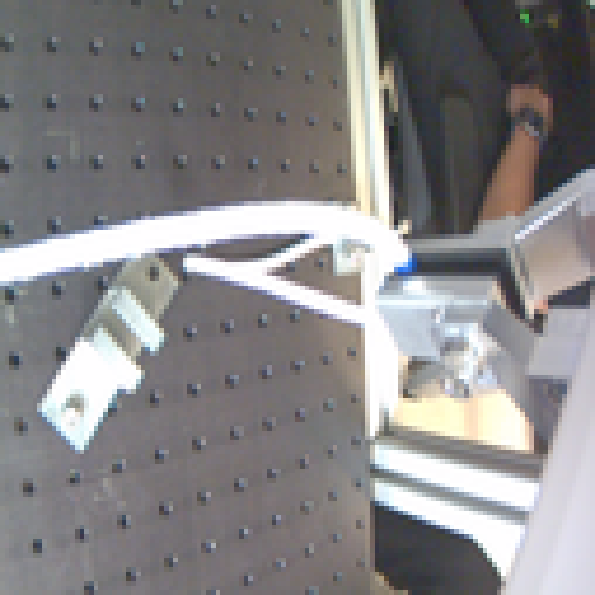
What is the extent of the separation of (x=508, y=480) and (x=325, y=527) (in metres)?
0.130

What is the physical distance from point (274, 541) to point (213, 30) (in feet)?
0.817

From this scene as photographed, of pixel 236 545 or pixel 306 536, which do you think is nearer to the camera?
pixel 236 545

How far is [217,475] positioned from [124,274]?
4.17 inches

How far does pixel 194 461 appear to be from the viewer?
0.277m

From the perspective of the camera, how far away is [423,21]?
0.799m

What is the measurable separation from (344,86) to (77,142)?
0.198m

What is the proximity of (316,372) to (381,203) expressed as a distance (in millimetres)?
123

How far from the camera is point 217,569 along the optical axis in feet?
0.931

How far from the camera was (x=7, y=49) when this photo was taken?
0.712 ft

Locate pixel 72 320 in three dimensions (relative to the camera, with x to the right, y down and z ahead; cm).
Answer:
(-11.6, 0.9, 23.7)

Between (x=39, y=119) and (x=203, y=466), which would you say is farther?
(x=203, y=466)

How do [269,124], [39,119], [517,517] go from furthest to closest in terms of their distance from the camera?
[269,124], [517,517], [39,119]

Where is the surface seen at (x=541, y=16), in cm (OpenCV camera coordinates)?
(63.1, -54.5, 109.9)

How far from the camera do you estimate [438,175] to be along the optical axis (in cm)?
70.1

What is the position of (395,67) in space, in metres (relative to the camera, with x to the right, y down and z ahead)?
(0.188, -0.329, 0.888)

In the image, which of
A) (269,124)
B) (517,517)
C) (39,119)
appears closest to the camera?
(39,119)

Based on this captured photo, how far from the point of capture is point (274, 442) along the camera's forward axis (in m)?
0.311

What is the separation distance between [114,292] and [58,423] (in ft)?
0.194

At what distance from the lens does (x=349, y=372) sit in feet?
1.151

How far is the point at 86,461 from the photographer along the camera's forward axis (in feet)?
0.783

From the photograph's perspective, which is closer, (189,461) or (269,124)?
(189,461)

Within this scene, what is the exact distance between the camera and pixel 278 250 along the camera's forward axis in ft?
1.035
